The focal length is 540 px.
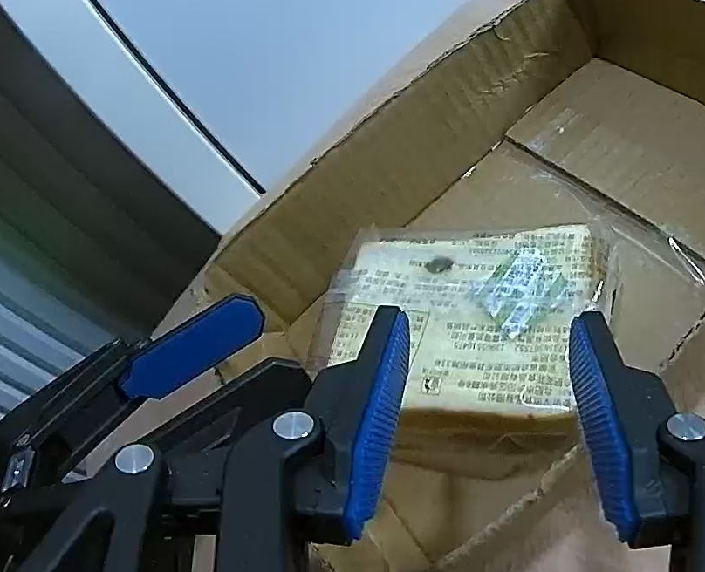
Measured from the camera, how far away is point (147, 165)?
1.004 feet

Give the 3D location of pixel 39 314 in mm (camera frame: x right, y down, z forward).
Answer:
(-310, 41, 464)

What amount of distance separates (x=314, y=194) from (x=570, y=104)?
0.469 ft

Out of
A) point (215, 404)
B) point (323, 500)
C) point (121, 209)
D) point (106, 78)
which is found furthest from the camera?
point (121, 209)

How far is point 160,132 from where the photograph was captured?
30.2cm

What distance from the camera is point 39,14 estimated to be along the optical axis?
223mm

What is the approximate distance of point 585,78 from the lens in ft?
0.852

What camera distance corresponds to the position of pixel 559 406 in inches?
6.31

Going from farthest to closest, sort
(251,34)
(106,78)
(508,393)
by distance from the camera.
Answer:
(251,34)
(106,78)
(508,393)

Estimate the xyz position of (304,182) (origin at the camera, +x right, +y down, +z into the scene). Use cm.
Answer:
(-2.3, -4.7, 24.7)

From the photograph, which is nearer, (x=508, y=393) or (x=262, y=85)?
(x=508, y=393)

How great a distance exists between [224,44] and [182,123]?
0.175 feet

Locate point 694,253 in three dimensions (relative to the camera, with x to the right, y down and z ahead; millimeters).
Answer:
(138, -9, 188)

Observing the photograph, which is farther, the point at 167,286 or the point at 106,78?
the point at 167,286

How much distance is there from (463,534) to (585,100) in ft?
0.727

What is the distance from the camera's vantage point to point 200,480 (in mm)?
83

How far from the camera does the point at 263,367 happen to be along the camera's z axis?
134mm

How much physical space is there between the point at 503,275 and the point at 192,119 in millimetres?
220

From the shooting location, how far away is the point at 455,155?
26.7 centimetres

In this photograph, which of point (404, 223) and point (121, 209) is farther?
point (121, 209)

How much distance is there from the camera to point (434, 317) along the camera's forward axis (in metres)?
0.200

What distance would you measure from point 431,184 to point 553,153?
65 millimetres

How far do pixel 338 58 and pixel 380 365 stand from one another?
0.296 m
